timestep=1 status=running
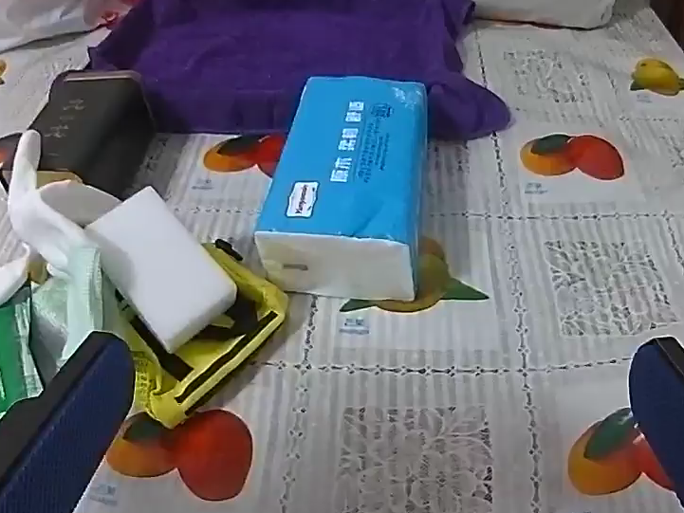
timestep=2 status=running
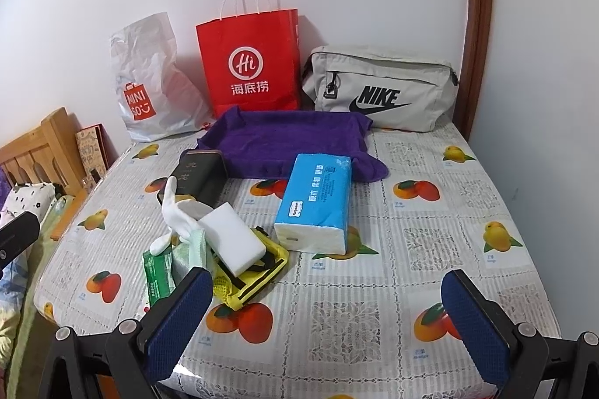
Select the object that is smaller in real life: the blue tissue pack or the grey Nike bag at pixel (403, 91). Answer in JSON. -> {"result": "blue tissue pack"}
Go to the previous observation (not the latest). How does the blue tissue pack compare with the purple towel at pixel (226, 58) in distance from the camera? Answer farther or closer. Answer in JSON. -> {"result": "closer"}
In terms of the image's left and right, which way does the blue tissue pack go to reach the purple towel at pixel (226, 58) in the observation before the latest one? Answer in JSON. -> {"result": "left"}
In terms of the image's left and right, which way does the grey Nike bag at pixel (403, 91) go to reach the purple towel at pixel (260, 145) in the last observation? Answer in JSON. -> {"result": "left"}
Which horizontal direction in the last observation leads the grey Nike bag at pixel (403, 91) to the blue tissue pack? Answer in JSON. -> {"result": "left"}
